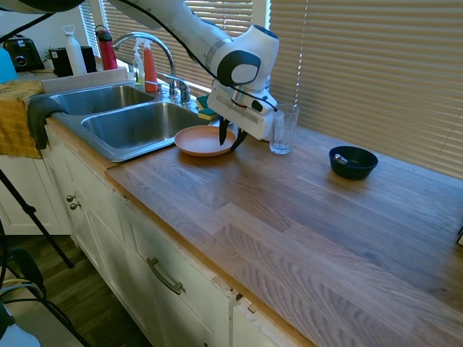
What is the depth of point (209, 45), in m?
0.611
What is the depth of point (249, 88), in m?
0.689
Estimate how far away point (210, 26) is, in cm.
63.6
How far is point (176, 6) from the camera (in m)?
0.435
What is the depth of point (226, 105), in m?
0.777
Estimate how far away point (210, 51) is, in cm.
60.5
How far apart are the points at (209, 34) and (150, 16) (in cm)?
21.9
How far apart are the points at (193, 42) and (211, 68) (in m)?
0.082
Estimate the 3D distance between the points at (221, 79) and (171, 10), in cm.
19.5
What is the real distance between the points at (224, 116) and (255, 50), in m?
0.220
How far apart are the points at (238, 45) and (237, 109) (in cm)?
19.4
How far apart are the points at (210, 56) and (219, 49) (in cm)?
2.6
